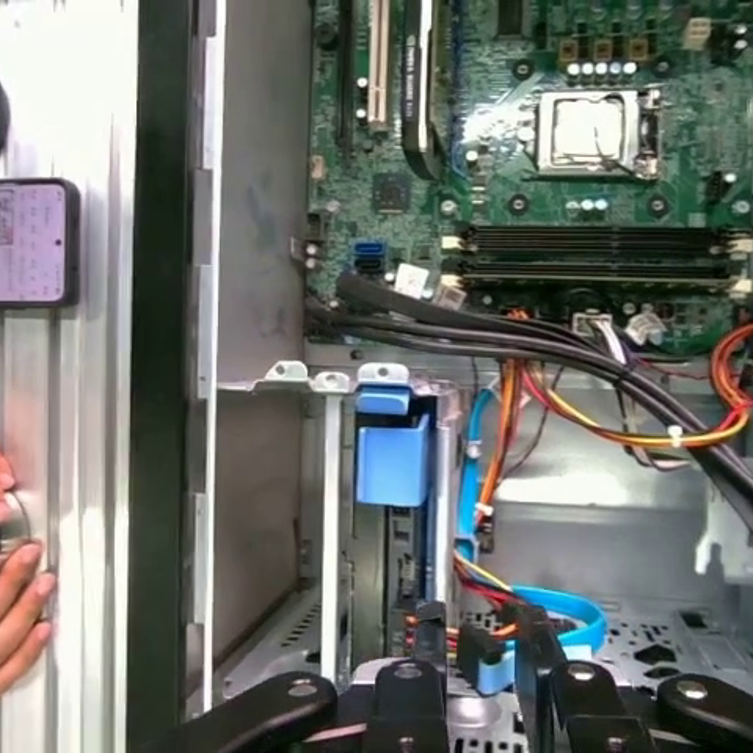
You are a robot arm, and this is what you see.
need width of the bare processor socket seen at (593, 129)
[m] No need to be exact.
It measures about 0.07m.
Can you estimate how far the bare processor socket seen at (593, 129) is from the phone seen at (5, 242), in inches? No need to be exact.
It's about 14in.
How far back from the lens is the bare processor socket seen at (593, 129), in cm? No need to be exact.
It's about 34cm away.
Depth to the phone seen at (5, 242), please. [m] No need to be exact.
Looks like 0.39m.
